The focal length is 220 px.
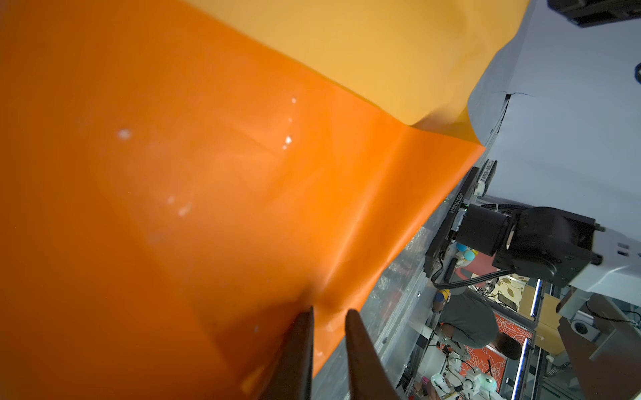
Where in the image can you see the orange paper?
[208,173]

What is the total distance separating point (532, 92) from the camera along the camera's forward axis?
17.73 inches

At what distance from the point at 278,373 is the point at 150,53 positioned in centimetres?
7.6

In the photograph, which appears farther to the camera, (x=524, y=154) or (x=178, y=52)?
(x=524, y=154)

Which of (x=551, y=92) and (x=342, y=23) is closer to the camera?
(x=342, y=23)

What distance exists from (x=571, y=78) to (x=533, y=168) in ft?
0.650

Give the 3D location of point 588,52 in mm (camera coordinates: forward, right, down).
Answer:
(371, 437, -223)

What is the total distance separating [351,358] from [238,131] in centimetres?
7.1

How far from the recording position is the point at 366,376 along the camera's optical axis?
0.202 feet

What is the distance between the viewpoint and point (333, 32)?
2.07 inches

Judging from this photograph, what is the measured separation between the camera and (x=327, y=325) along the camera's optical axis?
10.7 centimetres

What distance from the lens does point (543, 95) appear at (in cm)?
44.2

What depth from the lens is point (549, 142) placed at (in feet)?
1.596

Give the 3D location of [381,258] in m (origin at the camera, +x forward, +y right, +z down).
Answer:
(0.111, 0.028, 0.028)

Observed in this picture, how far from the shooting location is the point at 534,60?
0.416 m

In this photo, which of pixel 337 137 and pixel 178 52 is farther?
pixel 337 137

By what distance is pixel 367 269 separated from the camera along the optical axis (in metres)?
0.111
